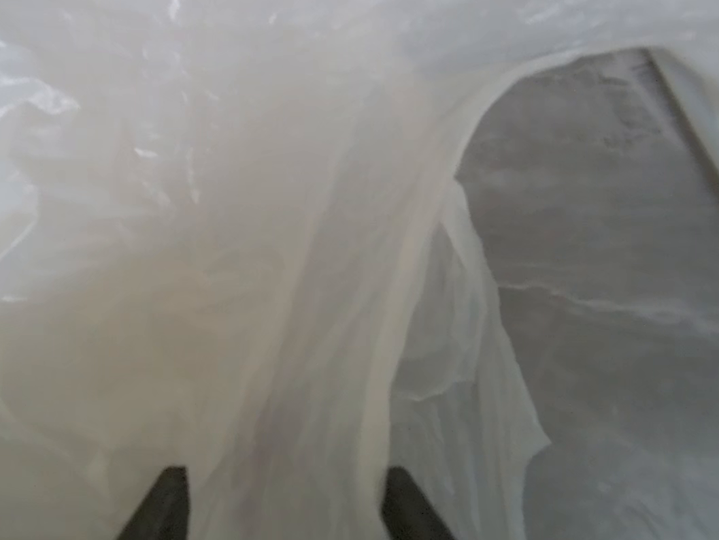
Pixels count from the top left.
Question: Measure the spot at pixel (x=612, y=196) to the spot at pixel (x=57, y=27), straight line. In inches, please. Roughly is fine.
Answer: 6

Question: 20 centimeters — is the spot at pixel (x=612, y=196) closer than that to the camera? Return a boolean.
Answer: True

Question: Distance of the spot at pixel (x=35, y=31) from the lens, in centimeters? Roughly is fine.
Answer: 9

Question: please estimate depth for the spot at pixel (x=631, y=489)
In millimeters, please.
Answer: 116

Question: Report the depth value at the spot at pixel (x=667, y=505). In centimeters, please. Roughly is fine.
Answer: 11

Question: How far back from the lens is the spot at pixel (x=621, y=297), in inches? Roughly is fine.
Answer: 5

